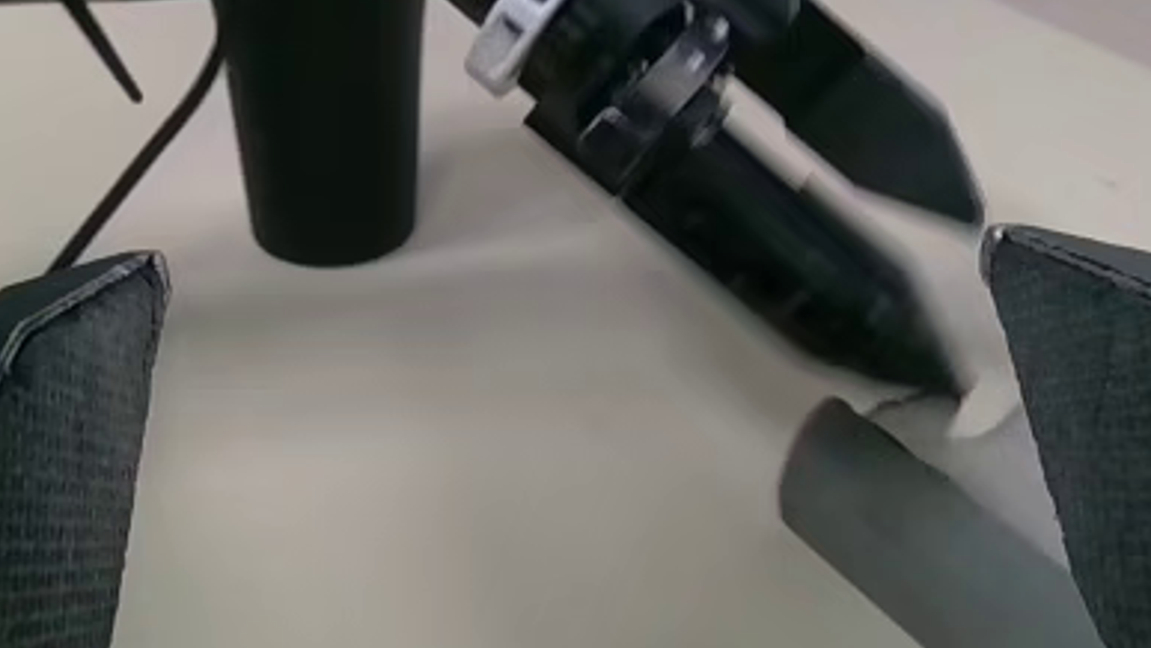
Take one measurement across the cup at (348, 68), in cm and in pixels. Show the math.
Real size ≈ 6.1 cm
Edge pixels: (231, 93), (420, 53)
Size in pixels = √((420 - 231)² + (93 - 53)²) = 193 px
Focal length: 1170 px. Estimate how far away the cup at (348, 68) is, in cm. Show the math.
Distance = focal length × real size / size in pixels = 1170 × 6.1 / 193 = 37.0 cm
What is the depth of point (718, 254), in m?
0.241
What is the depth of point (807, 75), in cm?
26.3
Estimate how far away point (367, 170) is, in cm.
37.8
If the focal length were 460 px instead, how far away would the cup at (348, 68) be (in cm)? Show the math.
Distance = focal length × real size / size in pixels = 460 × 6.1 / 193 = 14.5 cm
